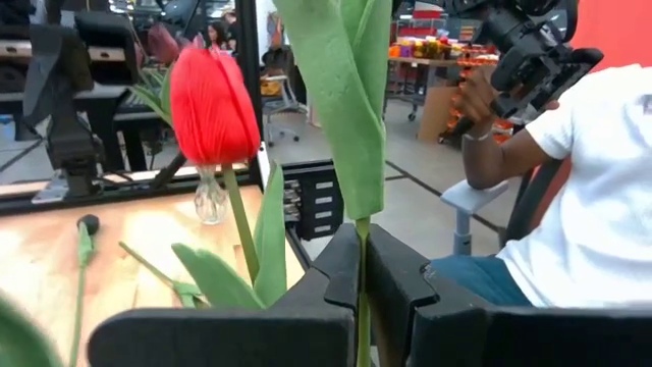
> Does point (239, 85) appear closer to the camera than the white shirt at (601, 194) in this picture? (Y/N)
Y
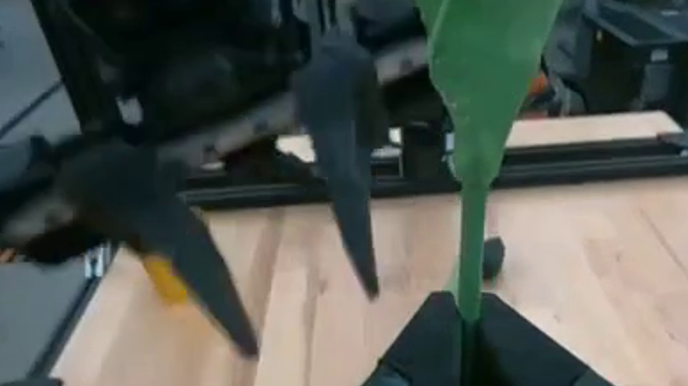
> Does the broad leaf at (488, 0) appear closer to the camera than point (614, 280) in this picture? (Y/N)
Y
